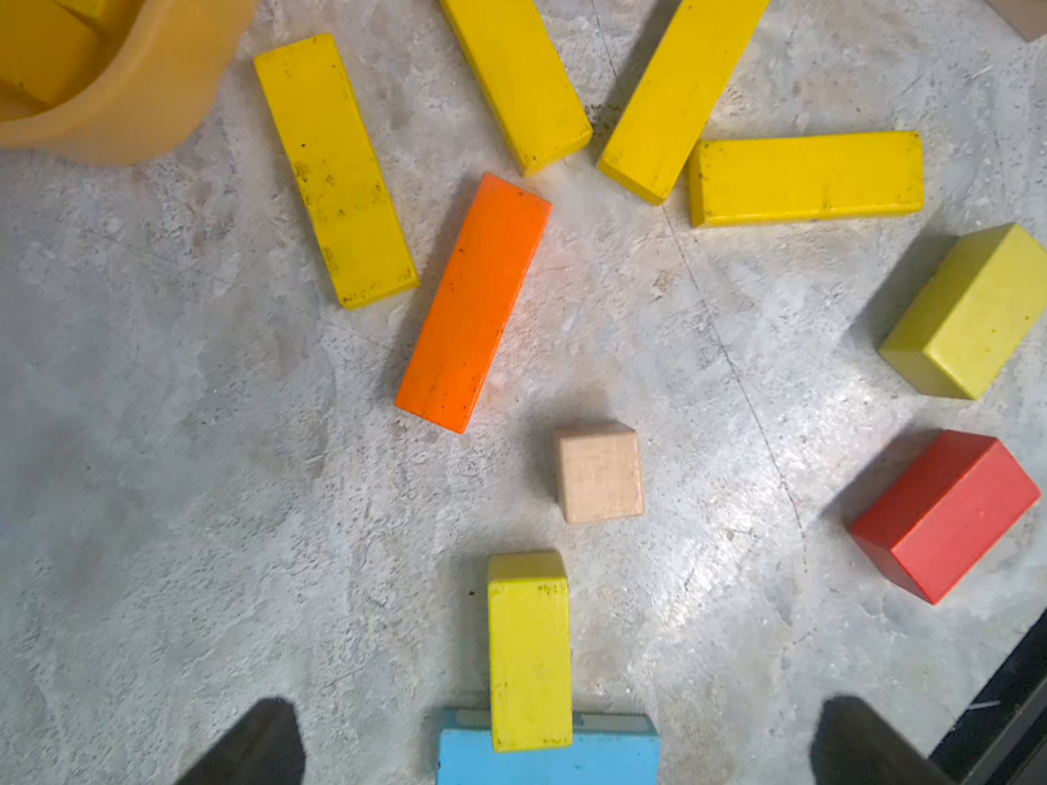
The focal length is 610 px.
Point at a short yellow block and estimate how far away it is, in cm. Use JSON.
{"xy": [528, 579], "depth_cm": 21.6}
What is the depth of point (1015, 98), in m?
0.258
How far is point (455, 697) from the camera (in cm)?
24.3
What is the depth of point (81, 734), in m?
0.232
